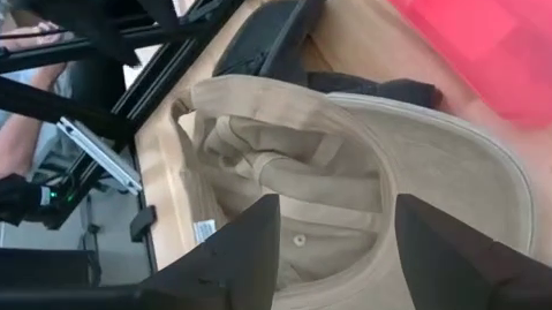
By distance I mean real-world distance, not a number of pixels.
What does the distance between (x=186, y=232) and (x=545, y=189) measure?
1.256ft

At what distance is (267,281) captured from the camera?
0.280 ft

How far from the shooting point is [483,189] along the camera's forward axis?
20.4 cm

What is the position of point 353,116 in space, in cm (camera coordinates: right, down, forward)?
(5.2, -2.5, 24.6)

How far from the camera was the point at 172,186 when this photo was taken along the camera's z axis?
1.710 ft

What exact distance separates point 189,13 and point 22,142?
86.8cm

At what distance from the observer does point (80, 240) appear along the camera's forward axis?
255.6cm

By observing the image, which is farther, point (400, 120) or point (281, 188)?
point (281, 188)

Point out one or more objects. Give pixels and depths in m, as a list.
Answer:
- red bin (528, 16): 0.256 m

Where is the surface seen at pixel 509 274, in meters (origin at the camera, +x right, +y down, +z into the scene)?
(0.039, 0.020, 0.059)

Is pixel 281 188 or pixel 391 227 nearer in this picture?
pixel 391 227

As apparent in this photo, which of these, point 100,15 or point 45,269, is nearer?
point 100,15

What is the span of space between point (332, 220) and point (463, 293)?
0.681 ft

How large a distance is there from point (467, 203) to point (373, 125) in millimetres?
74

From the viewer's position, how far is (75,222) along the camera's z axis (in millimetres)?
2593

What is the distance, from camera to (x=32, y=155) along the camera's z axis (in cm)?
118.0

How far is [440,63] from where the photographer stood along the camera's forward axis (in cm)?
29.5

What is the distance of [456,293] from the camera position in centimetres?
6.9
